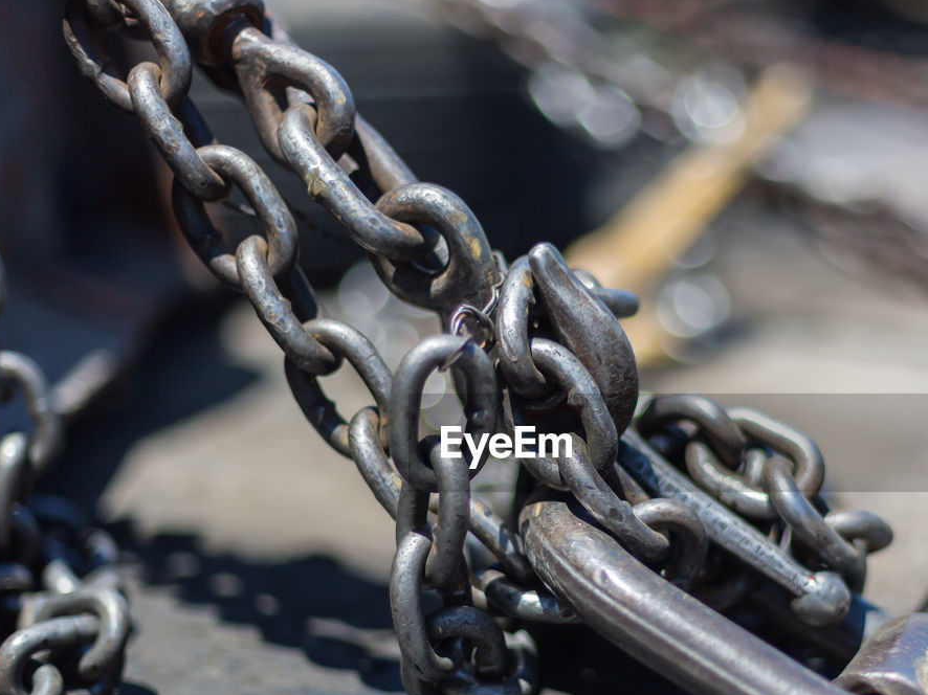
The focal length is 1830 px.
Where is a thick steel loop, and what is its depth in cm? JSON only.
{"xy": [714, 654], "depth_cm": 48.6}
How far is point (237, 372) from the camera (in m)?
1.026
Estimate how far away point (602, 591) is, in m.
0.490
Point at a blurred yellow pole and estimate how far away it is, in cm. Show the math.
Location: (687, 202)
Endpoints: (618, 286), (795, 71)
Size in pixels = sqrt((795 - 618)^2 + (286 - 71)^2) = 278 px
Real size ≈ 18.5 cm
Depth = focal length * real size / size in pixels = 1830 * 18.5 / 278 = 121.8 cm
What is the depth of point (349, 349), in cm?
51.9
